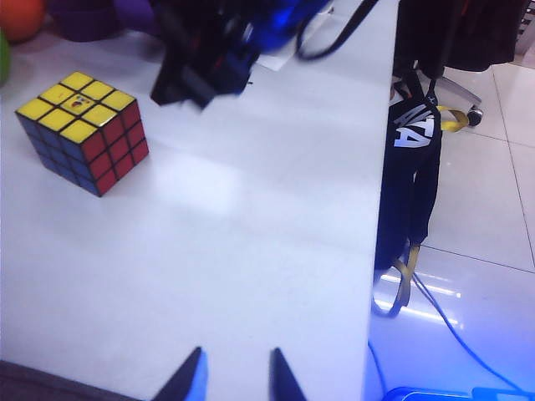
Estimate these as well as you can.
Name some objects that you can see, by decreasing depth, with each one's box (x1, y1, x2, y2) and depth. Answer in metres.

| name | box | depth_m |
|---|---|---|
| purple cup | [47, 0, 122, 42] | 0.380 |
| green round object | [0, 31, 10, 85] | 0.327 |
| rubik's cube | [16, 72, 149, 196] | 0.252 |

